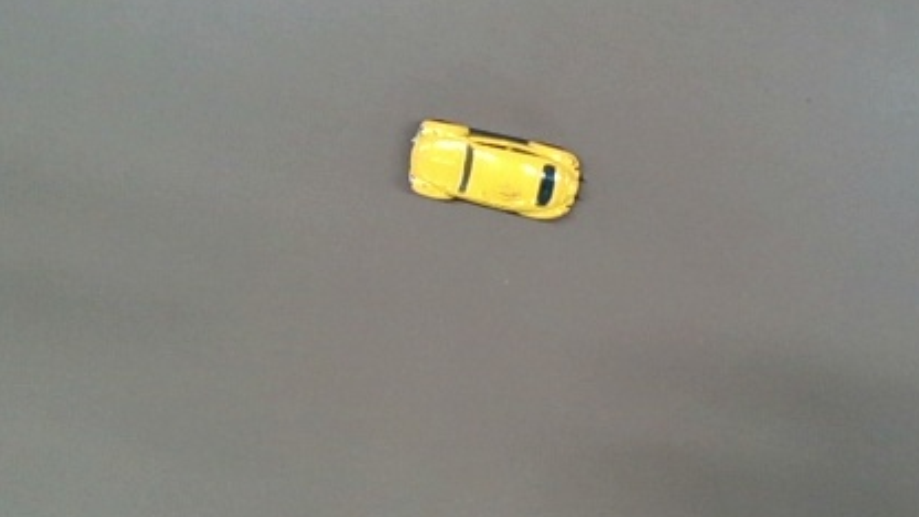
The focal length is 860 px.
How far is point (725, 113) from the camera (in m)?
0.54
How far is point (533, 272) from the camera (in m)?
0.56
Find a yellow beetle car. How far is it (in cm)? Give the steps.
Location: (460, 162)
Edge pixels: (412, 154), (579, 187)
Span in the image = √((579 - 412)² + (187 - 154)²) = 170 px
True span ≈ 10.5 cm
Depth = focal length · true span / span in the image = 860 · 10.5 / 170 = 53.1 cm
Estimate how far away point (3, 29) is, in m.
0.55
